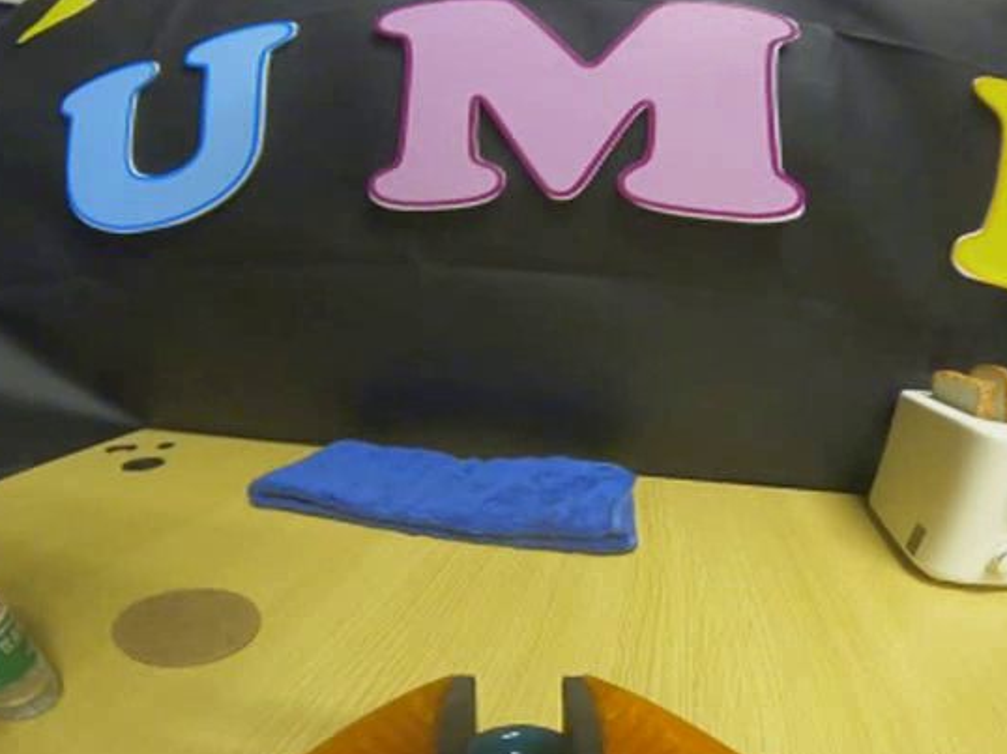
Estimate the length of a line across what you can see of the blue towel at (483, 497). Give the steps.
True size: about 34.1 cm
Edge pixels: (258, 479), (633, 510)
Apparent size = sqrt((633 - 258)^2 + (510 - 479)^2) = 376 px
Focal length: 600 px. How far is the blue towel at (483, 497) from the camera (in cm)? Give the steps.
Distance = focal length * true size / apparent size = 600 * 34.1 / 376 = 54.4 cm
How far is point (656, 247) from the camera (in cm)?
48.5
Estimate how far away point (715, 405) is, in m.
0.56
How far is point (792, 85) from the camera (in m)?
0.38
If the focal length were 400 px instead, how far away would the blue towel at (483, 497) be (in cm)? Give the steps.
Distance = focal length * true size / apparent size = 400 * 34.1 / 376 = 36.3 cm
